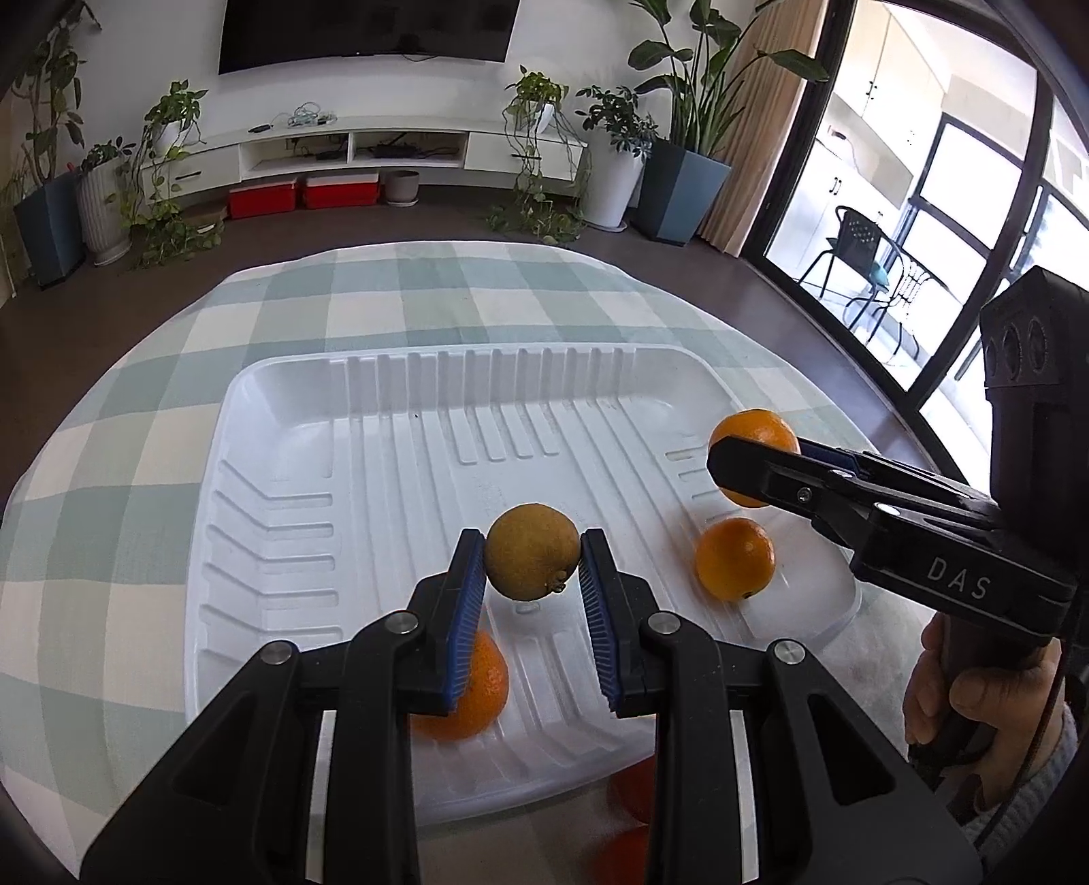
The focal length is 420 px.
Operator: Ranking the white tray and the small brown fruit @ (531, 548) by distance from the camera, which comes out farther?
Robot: the white tray
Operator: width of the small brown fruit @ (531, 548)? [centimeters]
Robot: around 2.6 centimeters
